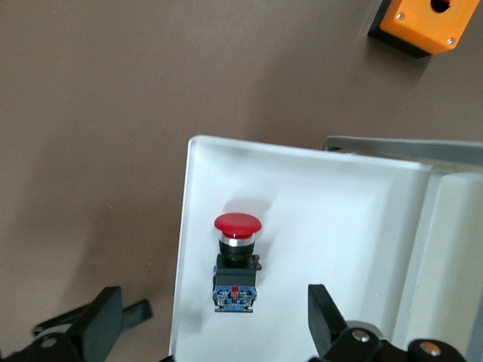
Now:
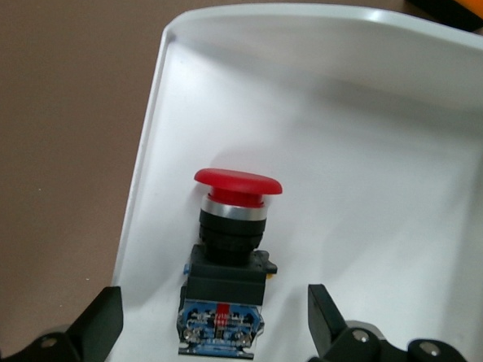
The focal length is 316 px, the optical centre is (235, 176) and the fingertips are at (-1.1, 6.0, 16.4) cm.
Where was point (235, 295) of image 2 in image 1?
[240, 282]
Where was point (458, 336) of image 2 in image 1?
[378, 293]
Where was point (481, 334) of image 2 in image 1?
[393, 290]
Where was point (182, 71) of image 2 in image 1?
[202, 158]
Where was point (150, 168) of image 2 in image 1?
[189, 215]
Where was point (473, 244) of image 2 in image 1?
[386, 236]
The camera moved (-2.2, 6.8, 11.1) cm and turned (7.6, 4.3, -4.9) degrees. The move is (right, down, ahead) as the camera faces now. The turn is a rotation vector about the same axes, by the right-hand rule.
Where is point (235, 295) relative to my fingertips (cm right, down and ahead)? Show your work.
In image 1: (240, 282)
Lens distortion: small
With the camera's turn undone = (240, 282) rotated by (-7.6, -4.3, 4.9) degrees = (204, 330)
Disparity in y = 330 - 295 = 35 px
Pixels from centre = 330 - 176 = 154 px
Depth = (focal length * move down - pixels from centre * move ahead) / disparity = (316 * 6.8 - 154 * 11.1) / 35 = (2148.8 - 1709.4) / 35 = 439.4 / 35 = 12.6 cm
Right of the camera = (x - centre x) * depth / focal length = (235 - 235) * 12.6 / 316 = 0.0 cm
Down from the camera = (y - centre y) * depth / focal length = (295 - 176) * 12.6 / 316 = 4.7 cm
Offset = (right, down, depth) - fingertips = (0.0, 4.7, 12.6) - (-1.1, 6.0, 16.4) = (1.1, -1.3, -3.8) cm
Is that point where the fingertips would close? maybe
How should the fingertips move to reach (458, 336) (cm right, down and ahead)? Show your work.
In image 1: (378, 293)
Lens distortion: small
With the camera's turn undone = (378, 293) rotated by (-7.6, -4.3, 4.9) degrees = (346, 350)
Disparity in x = 346 - 458 = -112 px
Pixels from centre = 346 - 235 = 111 px
Depth = (focal length * move right - pixels from centre * move ahead) / disparity = (316 * (-2.2) - 111 * 11.1) / (-112) = (-695.2 - 1232.1) / (-112) = -1927.3 / (-112) = 17.2 cm
Right of the camera: about 12.3 cm
Down from the camera: about 8.9 cm
Offset = (right, down, depth) - fingertips = (12.3, 8.9, 17.2) - (-1.1, 6.0, 16.4) = (13.4, 2.9, 0.8) cm
Is that point where the fingertips would close? no
